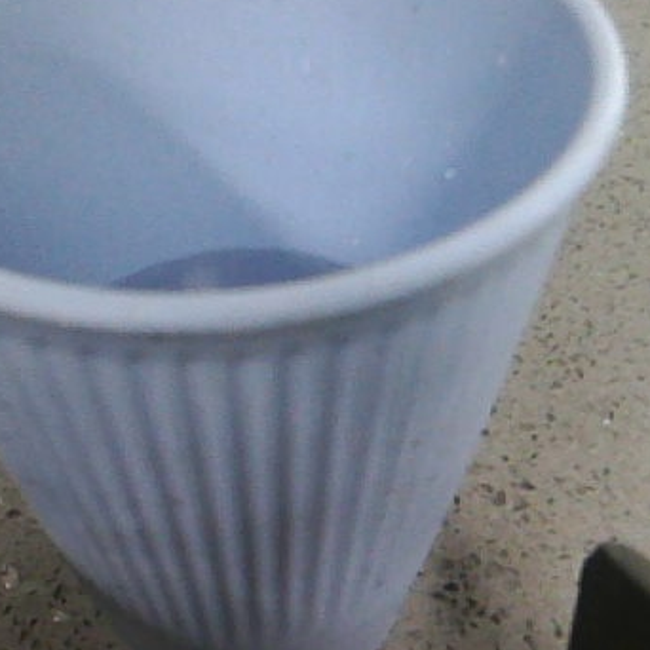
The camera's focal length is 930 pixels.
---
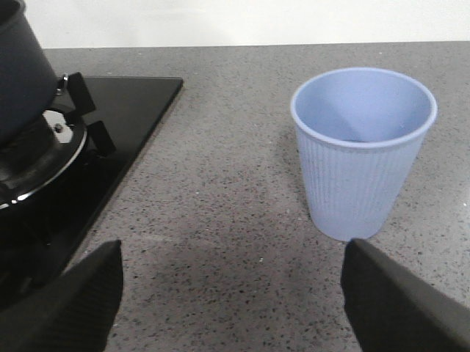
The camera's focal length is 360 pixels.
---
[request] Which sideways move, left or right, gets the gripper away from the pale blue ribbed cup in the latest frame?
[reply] left
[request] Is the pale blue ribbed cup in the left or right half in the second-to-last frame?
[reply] left
